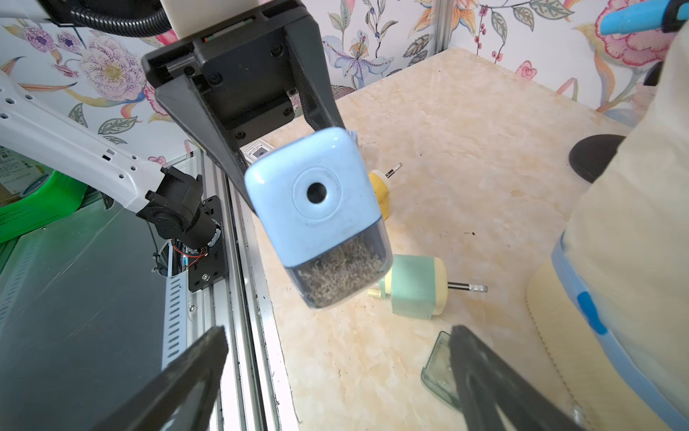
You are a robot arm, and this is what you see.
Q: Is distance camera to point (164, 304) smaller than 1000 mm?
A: yes
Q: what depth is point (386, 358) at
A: approx. 316 mm
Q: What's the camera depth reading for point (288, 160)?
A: approx. 91 mm
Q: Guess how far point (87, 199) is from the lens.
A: approx. 663 mm
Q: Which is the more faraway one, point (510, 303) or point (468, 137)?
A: point (468, 137)
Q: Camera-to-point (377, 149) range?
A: approx. 544 mm
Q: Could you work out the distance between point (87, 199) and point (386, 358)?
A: approx. 853 mm
